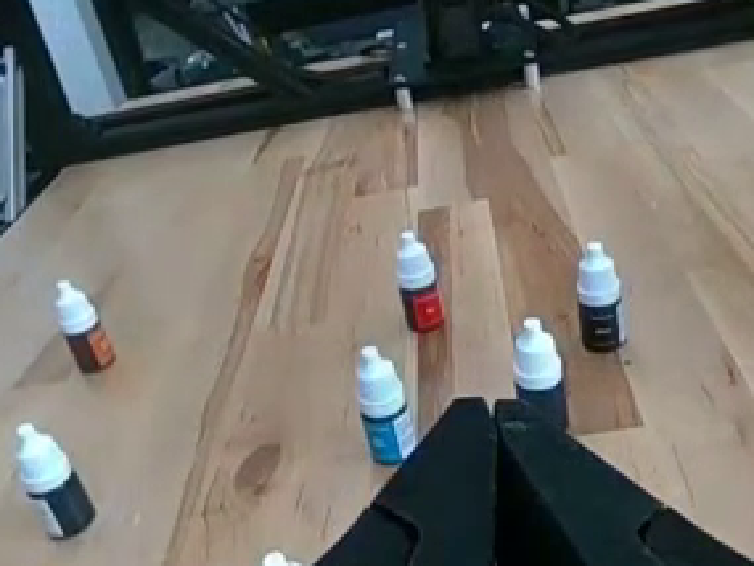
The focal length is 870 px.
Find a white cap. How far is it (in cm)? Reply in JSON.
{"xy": [535, 345], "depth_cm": 32.0}
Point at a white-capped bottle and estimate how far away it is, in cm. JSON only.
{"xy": [387, 419], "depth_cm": 33.0}
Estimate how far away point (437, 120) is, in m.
0.680
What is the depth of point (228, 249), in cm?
54.5
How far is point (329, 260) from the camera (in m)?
0.506
